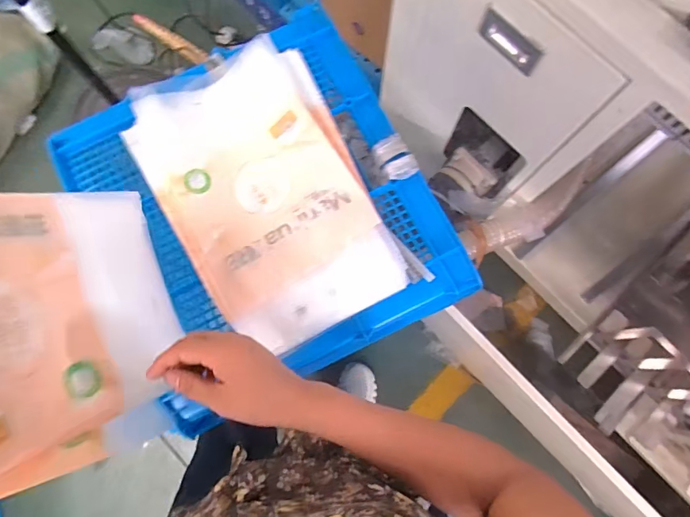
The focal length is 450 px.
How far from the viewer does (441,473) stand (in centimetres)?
38.2

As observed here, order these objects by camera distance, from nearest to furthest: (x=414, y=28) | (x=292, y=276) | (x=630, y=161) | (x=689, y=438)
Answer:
(x=292, y=276), (x=414, y=28), (x=689, y=438), (x=630, y=161)

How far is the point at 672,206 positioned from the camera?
4.054 feet

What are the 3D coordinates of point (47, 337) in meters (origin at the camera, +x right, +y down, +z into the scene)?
(-0.284, 0.075, 0.431)

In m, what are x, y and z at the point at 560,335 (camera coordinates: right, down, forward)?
(0.647, 0.231, 1.352)

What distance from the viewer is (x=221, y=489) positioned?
1.288ft

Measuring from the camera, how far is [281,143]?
0.664 m

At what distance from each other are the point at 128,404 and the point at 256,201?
0.307 metres

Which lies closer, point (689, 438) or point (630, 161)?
point (689, 438)

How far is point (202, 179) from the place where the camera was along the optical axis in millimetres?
648

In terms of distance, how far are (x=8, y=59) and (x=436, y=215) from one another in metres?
1.445

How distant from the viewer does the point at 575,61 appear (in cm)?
65.7

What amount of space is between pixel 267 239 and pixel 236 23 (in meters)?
1.286

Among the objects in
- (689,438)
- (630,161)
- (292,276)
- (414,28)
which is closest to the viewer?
(292,276)

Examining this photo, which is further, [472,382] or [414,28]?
[472,382]

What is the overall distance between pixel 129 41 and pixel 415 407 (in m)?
1.514

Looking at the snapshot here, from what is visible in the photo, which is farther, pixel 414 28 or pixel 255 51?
pixel 414 28

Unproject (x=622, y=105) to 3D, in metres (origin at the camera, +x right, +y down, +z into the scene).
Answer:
(0.397, -0.219, 0.646)

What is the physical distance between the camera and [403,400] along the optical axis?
1531 millimetres

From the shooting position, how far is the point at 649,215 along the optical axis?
4.114 feet

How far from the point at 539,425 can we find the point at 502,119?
0.806 m

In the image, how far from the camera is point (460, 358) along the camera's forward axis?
4.346 feet

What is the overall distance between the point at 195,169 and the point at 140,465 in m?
1.043
